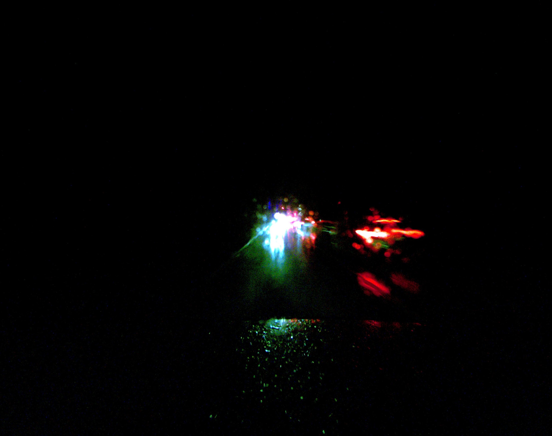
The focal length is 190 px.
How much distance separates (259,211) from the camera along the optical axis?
183 feet

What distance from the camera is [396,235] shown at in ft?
19.3

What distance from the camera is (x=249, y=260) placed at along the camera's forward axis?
7.58 metres

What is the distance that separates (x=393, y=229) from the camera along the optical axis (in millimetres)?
6014

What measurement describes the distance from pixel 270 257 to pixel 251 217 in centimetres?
3062

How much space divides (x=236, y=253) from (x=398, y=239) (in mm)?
6446

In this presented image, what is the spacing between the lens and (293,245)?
1076 cm

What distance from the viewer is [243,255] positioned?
29.0 feet

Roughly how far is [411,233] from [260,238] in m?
11.7

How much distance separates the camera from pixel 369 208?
178ft

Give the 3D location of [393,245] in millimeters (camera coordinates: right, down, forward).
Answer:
(3530, 765, 5878)

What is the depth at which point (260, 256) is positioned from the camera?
8.40 m

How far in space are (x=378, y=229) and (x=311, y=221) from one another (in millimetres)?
16615

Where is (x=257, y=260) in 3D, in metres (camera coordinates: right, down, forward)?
(-0.79, 1.61, 7.86)

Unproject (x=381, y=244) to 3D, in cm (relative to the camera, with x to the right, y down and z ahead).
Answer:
(314, 73, 586)

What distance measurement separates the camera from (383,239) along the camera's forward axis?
6.07 m

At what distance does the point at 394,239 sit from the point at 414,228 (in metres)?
0.68
